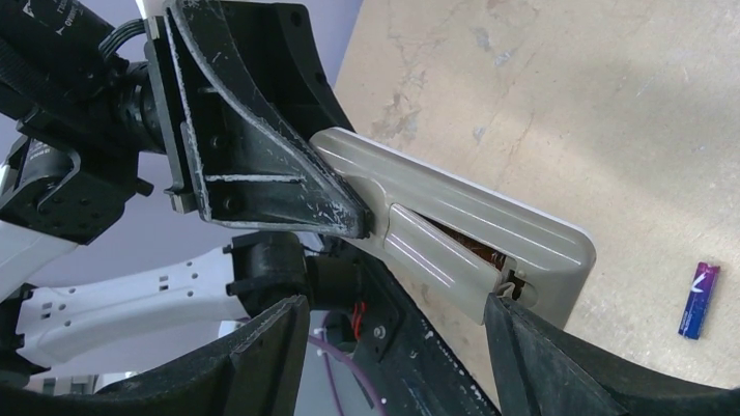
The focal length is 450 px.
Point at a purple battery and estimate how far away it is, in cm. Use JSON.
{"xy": [706, 272], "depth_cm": 24.5}
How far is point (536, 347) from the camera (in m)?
0.09
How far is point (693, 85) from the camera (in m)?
0.27
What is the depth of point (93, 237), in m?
0.31
